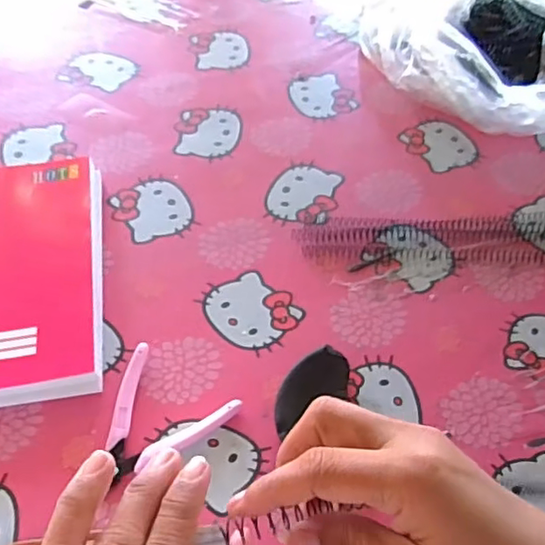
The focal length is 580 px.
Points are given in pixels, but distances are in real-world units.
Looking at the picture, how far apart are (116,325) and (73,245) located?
0.276ft

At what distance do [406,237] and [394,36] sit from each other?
0.900 ft

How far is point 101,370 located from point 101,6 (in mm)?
554

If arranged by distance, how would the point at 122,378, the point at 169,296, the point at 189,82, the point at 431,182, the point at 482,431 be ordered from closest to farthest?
the point at 482,431 < the point at 122,378 < the point at 169,296 < the point at 431,182 < the point at 189,82

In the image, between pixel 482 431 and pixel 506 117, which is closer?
pixel 482 431

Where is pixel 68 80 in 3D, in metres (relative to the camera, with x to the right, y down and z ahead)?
(-0.232, -0.214, 0.741)

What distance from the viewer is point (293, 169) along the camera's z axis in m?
0.639

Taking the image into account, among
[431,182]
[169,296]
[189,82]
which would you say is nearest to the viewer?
[169,296]

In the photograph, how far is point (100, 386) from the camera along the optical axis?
0.482m

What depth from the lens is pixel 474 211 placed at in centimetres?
59.2

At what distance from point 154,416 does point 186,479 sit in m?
0.254

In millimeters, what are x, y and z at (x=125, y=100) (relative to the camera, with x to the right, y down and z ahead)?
(-163, -189, 716)

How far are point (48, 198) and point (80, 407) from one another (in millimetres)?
217

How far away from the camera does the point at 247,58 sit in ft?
2.510

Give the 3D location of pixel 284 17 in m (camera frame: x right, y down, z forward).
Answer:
(0.021, -0.328, 0.819)

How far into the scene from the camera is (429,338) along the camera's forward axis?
50.3 cm

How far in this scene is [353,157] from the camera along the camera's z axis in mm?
650

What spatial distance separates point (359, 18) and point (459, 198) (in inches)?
13.02

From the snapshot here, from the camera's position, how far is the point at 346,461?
0.667ft

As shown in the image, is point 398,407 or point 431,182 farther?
point 431,182

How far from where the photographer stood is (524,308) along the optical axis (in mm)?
520

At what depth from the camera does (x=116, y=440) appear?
1.475 feet

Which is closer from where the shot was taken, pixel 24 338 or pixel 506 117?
pixel 24 338
